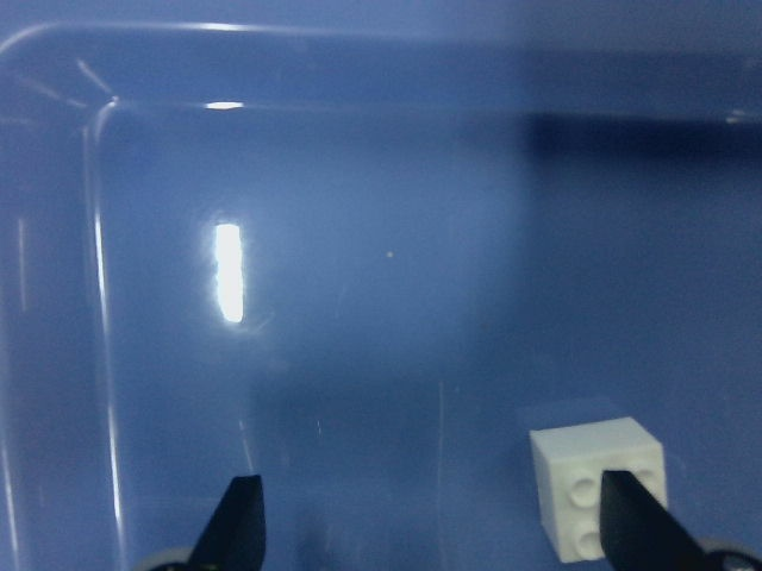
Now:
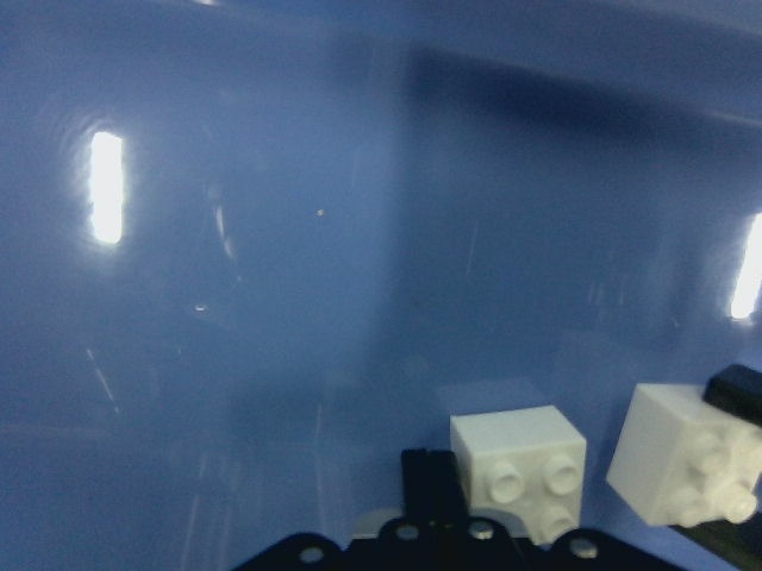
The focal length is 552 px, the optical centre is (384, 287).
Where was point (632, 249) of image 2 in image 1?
[689, 261]
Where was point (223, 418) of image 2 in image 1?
[327, 439]
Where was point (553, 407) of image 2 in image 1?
[630, 418]
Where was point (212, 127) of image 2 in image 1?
[303, 198]
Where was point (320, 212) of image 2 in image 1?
[390, 254]
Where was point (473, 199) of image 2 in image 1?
[526, 231]
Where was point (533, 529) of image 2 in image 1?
hidden
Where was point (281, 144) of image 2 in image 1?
[357, 204]
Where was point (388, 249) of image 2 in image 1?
[455, 282]
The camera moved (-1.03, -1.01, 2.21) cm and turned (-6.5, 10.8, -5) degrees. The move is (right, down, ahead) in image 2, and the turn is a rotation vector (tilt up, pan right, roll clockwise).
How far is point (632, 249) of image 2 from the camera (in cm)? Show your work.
Same point in image 1: (689, 261)
Lens distortion: small
Corrected for the turn = (689, 261) rotated by (6.5, -10.8, 5) degrees = (570, 223)
Disparity in x = 570 - 632 = -62 px
Pixels from centre = 570 - 384 = 186 px
Depth = (focal length · move right - pixels from centre · move ahead) / disparity = (552 · (-1.03) - 186 · 2.21) / (-62) = (-568.56 - 411.06) / (-62) = -979.62 / (-62) = 15.8 cm
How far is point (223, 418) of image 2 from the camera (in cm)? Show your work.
Same point in image 1: (327, 439)
Lens distortion: small
Corrected for the turn = (327, 439) rotated by (6.5, -10.8, 5) degrees = (210, 368)
Disparity in y = 368 - 418 = -50 px
Pixels from centre = 368 - 287 = 81 px
Depth = (focal length · move down - pixels from centre · move ahead) / disparity = (552 · (-1.01) - 81 · 2.21) / (-50) = (-557.52 - 179.01) / (-50) = -736.53 / (-50) = 14.7 cm
